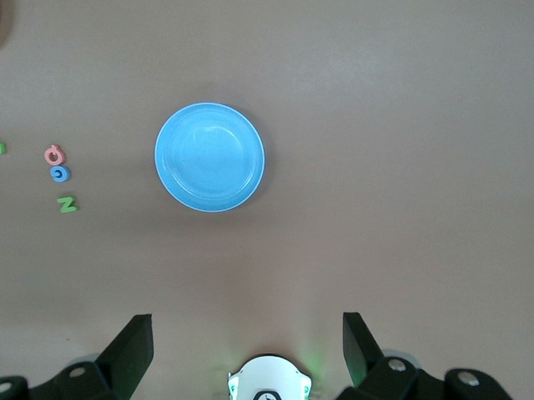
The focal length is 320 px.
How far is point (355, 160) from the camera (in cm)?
59.9
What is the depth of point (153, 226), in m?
0.65
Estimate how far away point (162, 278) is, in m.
0.68
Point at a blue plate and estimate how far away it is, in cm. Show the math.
Position in the image: (210, 156)
Opposite edges: (155, 157), (264, 157)
Span in the image = 264 - 155 = 109 px
Actual span ≈ 19.6 cm
Depth = focal length · actual span / span in the image = 320 · 19.6 / 109 = 57.5 cm
